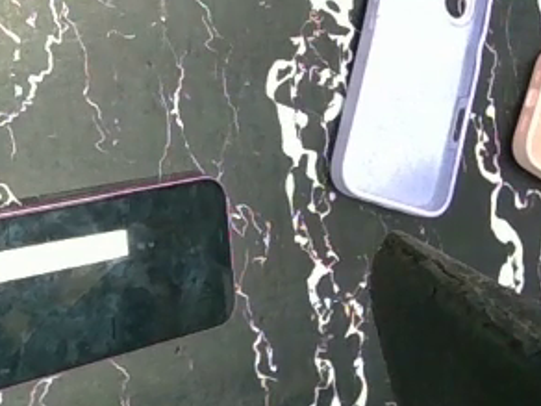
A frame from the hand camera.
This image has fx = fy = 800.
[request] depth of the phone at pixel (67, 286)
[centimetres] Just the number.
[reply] 32.2
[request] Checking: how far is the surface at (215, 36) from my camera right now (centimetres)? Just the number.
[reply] 36.6
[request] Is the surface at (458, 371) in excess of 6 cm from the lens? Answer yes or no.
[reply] Yes.
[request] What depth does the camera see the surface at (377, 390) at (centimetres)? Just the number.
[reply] 44.5
